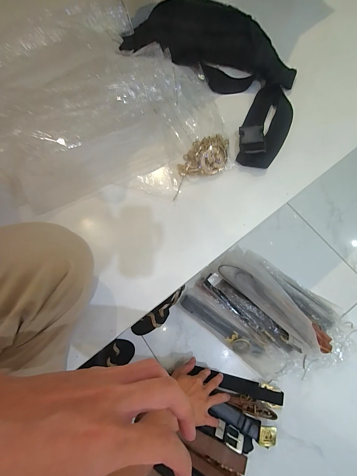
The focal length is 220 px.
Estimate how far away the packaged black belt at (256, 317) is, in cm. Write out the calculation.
Edge pixels: (208, 275), (300, 352)
Physical size ≈ 30.7 cm
Size in pixels = √((300 - 208)² + (352 - 275)²) = 120 px
Distance from the camera = focal length · physical size / size in pixels = 220 · 30.7 / 120 = 56.3 cm
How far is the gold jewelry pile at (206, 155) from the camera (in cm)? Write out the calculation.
Edge pixels: (177, 165), (225, 165)
Physical size ≈ 8.8 cm
Size in pixels = 225 - 177 = 48 px
Distance from the camera = focal length · physical size / size in pixels = 220 · 8.8 / 48 = 40.3 cm
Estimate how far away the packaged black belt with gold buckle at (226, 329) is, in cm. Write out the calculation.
Edge pixels: (184, 294), (258, 356)
Physical size ≈ 26.3 cm
Size in pixels = √((258 - 184)² + (356 - 294)²) = 97 px
Distance from the camera = focal length · physical size / size in pixels = 220 · 26.3 / 97 = 59.6 cm
